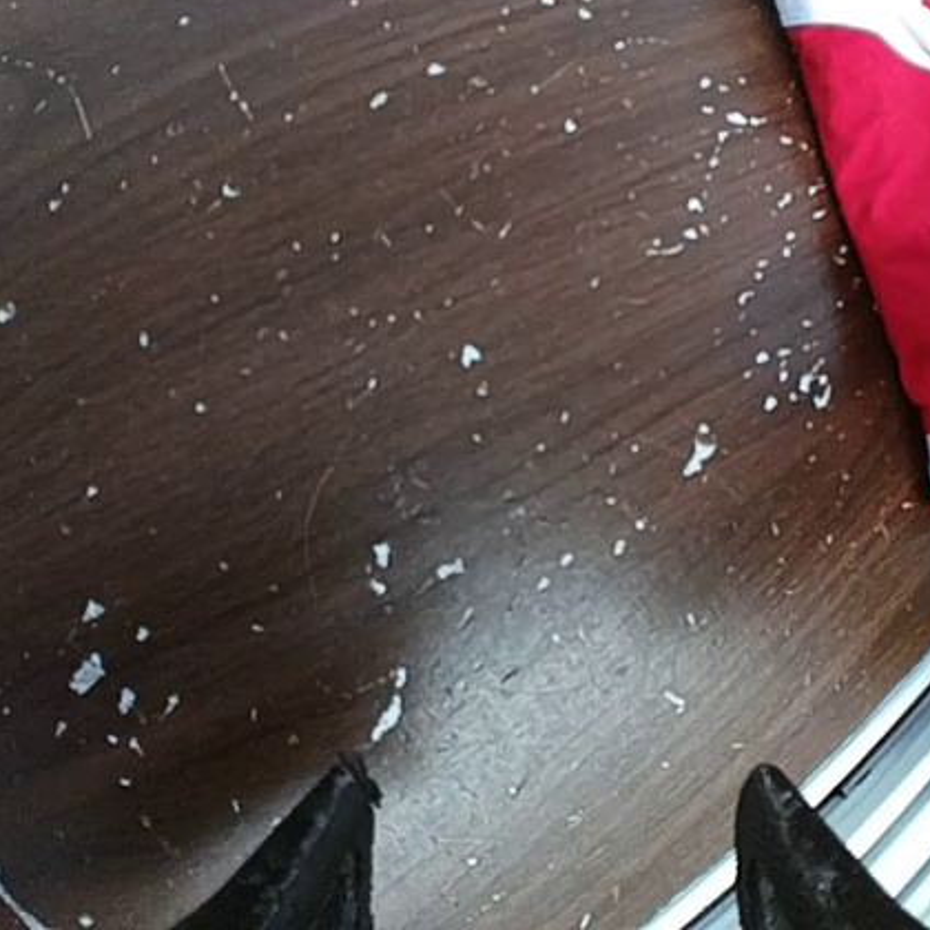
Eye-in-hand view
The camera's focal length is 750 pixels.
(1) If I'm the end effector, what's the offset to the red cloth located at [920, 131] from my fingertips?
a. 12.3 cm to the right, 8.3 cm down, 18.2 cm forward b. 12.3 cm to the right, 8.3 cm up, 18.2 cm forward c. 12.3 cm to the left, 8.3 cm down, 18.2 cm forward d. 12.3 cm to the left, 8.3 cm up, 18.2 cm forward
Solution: b
